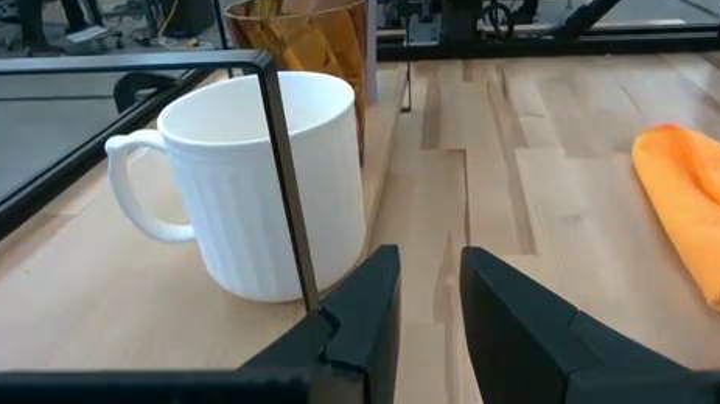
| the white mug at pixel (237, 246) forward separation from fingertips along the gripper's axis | 12 centimeters. |
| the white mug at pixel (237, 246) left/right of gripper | Left. |
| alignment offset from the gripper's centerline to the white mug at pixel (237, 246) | Left by 8 centimeters; down by 6 centimeters. |
